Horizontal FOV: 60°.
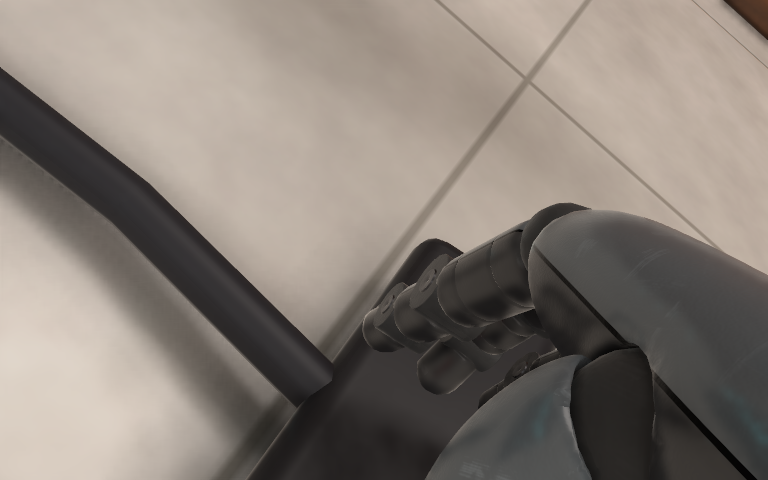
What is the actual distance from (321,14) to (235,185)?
0.173 m

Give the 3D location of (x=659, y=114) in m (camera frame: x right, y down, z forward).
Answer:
(0.263, -0.120, 0.638)

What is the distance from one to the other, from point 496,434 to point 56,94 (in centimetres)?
28.7

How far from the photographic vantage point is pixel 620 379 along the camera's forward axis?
83 mm

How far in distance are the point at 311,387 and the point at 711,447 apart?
188 millimetres

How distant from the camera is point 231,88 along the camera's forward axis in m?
0.364

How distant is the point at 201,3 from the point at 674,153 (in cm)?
43.3

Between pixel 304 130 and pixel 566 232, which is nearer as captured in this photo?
pixel 566 232

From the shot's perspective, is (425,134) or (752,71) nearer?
(425,134)

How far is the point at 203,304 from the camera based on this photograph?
0.249 metres

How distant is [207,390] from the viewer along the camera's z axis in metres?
0.264

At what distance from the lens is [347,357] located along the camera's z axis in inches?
9.97

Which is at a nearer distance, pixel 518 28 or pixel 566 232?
pixel 566 232

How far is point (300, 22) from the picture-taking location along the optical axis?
1.406 feet

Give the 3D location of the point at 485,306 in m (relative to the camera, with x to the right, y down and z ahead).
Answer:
(0.024, 0.015, 0.155)

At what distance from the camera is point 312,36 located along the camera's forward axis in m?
0.427

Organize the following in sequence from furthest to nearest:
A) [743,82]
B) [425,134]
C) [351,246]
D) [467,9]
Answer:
1. [743,82]
2. [467,9]
3. [425,134]
4. [351,246]

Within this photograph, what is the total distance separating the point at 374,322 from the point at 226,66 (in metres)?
0.226

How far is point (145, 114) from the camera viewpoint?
1.064 feet

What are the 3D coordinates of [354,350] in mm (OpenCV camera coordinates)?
(-11, 42, 256)

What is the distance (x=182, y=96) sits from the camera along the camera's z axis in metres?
0.343

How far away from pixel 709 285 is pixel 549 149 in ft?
1.405

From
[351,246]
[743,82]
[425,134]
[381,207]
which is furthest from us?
[743,82]
